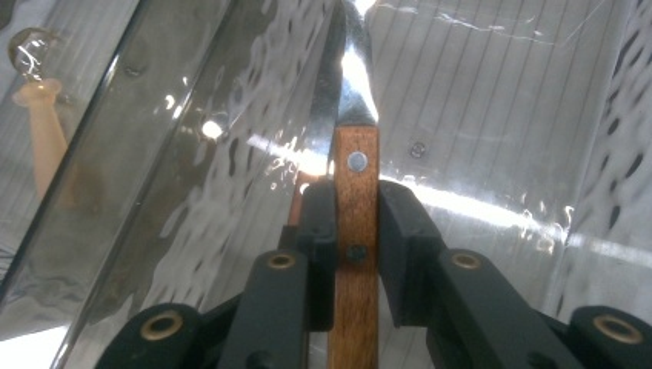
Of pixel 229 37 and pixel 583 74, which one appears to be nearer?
pixel 229 37

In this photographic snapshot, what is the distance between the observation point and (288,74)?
0.169 m

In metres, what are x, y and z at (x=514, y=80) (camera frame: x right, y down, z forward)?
(0.097, -0.054, 0.169)

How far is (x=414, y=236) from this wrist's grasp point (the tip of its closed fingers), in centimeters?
4.3

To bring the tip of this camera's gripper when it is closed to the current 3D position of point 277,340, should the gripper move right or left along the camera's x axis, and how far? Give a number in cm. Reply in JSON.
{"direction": "left", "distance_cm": 1.6}

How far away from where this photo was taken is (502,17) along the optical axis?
177mm

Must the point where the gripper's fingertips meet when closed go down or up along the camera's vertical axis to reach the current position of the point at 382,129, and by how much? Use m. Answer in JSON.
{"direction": "up", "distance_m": 0.037}

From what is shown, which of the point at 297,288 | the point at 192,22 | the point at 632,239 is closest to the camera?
the point at 297,288

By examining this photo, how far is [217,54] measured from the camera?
114 mm

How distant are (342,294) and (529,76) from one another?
15.3 cm

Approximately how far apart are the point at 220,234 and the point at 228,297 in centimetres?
3.2

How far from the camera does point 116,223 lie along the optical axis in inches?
5.43

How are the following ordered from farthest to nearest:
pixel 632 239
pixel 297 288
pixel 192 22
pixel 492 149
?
pixel 492 149 > pixel 192 22 > pixel 632 239 > pixel 297 288

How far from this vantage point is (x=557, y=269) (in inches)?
5.81

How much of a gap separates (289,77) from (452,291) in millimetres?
141

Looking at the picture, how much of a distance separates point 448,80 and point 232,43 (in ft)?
0.365

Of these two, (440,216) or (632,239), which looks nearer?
(632,239)

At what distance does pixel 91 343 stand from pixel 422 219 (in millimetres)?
107

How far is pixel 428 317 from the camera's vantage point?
0.073 m

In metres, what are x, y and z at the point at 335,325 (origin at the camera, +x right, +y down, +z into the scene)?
(0.003, 0.037, 0.088)

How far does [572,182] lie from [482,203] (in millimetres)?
42

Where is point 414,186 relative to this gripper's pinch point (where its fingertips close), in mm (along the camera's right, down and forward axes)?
(35, -8, 52)

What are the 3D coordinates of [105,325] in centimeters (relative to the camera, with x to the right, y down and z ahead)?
(-7.0, 4.5, 10.6)

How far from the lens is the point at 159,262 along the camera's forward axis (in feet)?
0.413

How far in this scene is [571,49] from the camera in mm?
168

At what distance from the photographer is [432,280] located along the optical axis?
70 millimetres
